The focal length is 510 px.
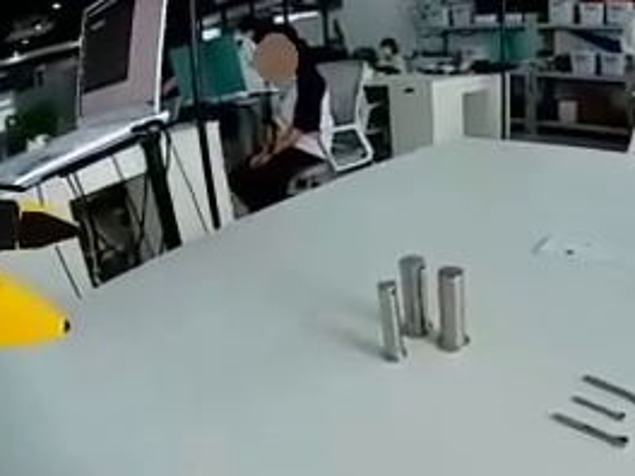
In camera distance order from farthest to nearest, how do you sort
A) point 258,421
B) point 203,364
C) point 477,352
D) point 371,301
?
1. point 371,301
2. point 203,364
3. point 477,352
4. point 258,421

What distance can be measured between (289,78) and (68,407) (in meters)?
2.382

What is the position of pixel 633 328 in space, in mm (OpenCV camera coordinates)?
(258, 73, 357)

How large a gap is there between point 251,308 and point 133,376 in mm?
138

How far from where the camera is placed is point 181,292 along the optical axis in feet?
1.847

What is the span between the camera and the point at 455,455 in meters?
0.274

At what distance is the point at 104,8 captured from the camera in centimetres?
84.4

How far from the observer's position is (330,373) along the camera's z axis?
37.7 cm

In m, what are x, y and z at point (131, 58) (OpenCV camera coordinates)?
(-0.322, -0.294, 0.774)

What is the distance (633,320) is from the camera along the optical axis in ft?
1.198

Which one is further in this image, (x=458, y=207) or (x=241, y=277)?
(x=458, y=207)

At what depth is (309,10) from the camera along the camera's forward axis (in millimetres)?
6255

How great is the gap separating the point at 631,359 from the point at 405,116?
3568 mm

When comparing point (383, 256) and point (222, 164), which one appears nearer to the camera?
point (383, 256)

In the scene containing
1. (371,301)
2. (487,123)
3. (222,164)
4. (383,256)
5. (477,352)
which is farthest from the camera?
(487,123)

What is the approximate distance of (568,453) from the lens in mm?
252

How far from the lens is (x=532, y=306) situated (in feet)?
1.376

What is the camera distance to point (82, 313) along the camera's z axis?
55.0 centimetres

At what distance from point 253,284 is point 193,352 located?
131mm

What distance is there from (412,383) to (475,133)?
3970mm

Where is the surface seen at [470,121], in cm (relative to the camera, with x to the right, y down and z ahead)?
(121.6, -97.5, 397.2)

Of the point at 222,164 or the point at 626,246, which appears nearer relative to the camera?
the point at 626,246

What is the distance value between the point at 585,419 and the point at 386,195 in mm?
565
